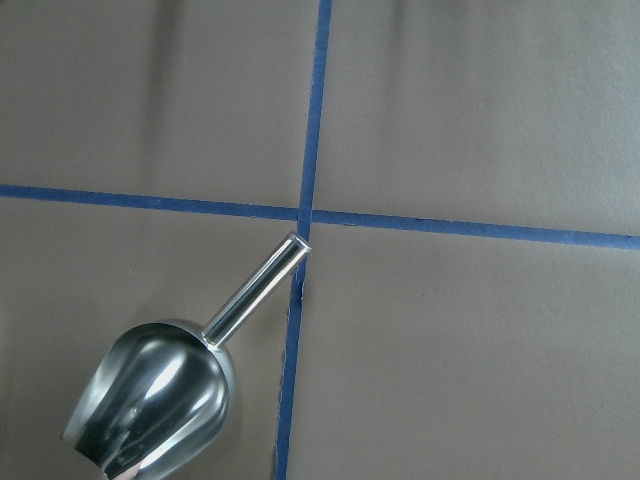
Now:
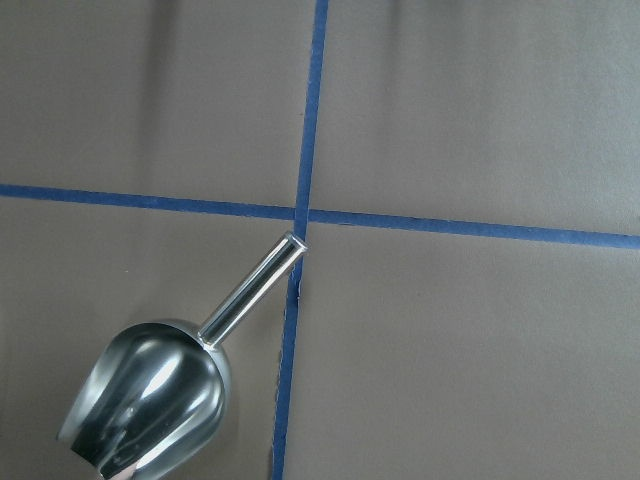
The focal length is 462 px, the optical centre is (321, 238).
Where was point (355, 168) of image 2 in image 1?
[358, 169]
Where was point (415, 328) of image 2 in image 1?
[418, 329]
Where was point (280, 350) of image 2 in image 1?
[283, 350]
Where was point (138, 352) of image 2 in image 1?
[142, 352]
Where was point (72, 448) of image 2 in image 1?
[76, 448]
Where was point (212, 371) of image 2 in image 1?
[216, 371]
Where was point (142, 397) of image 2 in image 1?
[146, 397]
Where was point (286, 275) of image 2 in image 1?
[290, 275]
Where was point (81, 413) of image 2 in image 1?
[85, 413]
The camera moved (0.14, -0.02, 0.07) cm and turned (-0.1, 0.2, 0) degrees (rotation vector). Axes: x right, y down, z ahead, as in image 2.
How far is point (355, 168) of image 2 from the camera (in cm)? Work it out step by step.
Same point in image 1: (358, 169)
Lens distortion: small
With the camera's turn undone = (358, 169) rotated by (0.1, -0.2, 0) degrees = (356, 168)
Parallax in x = 356 - 355 = 1 px, too small to triangulate
Estimated depth ~ 36.3 cm
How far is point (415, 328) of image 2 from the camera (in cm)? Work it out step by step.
Same point in image 1: (418, 329)
Lens distortion: small
With the camera's turn undone = (418, 329) rotated by (0.1, -0.2, 0) degrees = (416, 328)
Parallax in x = 416 - 415 = 1 px, too small to triangulate
Estimated depth ~ 35.3 cm
